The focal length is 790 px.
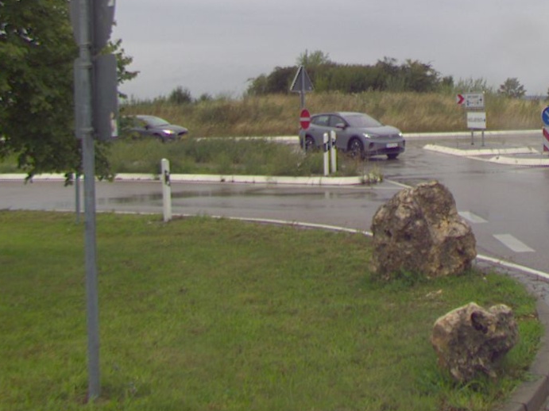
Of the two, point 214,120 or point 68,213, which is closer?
point 68,213

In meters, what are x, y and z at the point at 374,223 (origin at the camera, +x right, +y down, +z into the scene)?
(0.98, 0.16, 7.65)

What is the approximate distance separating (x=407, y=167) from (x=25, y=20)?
16104 millimetres

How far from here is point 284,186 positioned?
21626 mm

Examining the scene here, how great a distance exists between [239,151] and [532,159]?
9719 mm

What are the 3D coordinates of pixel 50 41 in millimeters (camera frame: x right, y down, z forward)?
(-2594, -1862, 9423)

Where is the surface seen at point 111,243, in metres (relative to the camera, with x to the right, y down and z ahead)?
(-2.27, 0.49, 11.72)

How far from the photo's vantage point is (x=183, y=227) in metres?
12.9

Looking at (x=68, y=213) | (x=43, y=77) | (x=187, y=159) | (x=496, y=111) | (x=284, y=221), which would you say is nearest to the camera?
(x=43, y=77)

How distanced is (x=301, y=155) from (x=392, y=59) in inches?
1542

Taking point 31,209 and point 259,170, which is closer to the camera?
point 31,209

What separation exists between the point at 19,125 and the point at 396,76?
52.2 m

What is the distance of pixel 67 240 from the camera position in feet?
41.2

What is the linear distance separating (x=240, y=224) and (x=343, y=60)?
46144 mm

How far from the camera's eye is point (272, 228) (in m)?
11.9

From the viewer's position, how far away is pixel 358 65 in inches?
2245

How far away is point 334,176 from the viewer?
20693 millimetres

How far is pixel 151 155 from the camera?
24.3 metres

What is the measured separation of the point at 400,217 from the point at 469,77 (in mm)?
53013

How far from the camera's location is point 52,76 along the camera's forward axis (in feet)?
28.1

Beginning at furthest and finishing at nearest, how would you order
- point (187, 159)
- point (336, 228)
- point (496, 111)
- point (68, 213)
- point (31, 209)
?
point (496, 111) → point (187, 159) → point (31, 209) → point (68, 213) → point (336, 228)

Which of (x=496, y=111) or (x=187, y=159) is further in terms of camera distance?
(x=496, y=111)

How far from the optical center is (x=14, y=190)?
23163 mm
